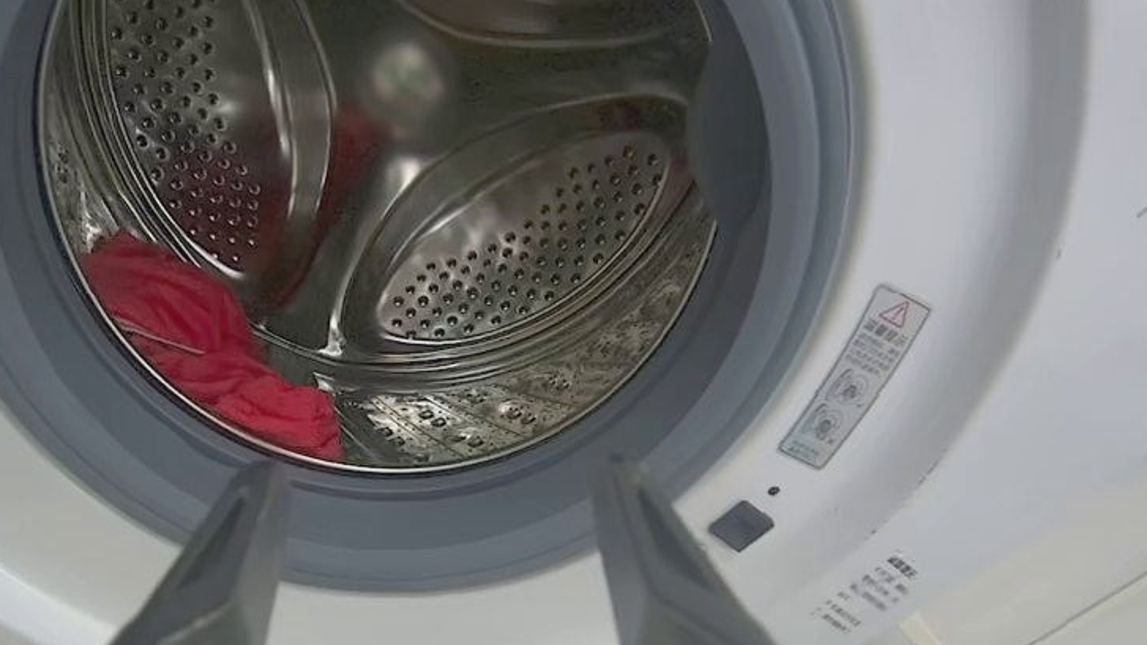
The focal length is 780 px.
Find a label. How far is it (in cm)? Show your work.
Position in the image: (898, 313)
Endpoints: (804, 462), (906, 296)
Span in pixels = √((906 − 804)² + (462 − 296)²) = 195 px
True span ≈ 8.0 cm
Depth = focal length × true span / span in pixels = 780 × 8.0 / 195 = 32.0 cm
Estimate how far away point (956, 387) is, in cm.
31.2
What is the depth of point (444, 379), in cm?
74.6
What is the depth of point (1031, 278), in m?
0.281
